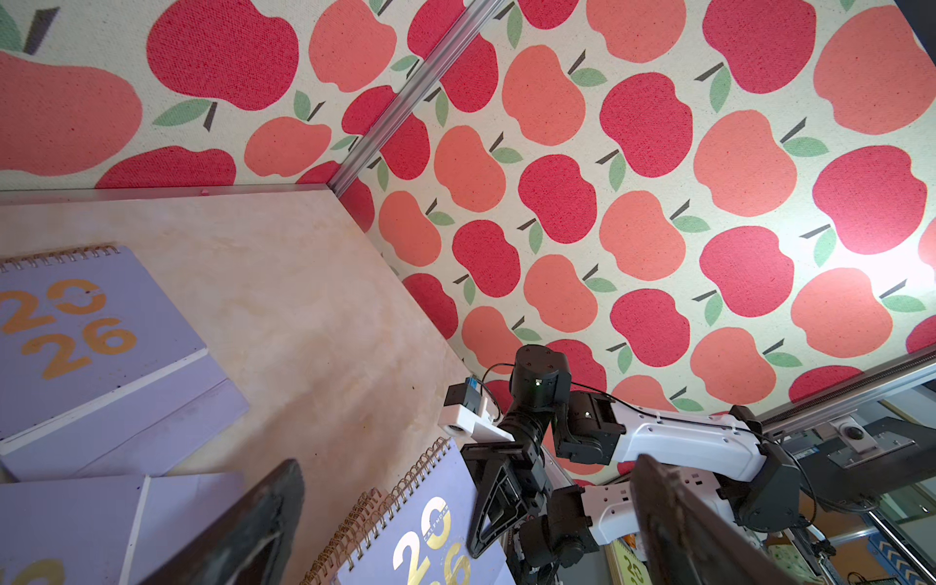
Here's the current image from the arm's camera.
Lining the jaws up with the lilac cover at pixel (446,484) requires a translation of 1.4 centimeters to the left and 20.6 centimeters down.
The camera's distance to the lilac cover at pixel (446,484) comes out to 30.7 centimeters.
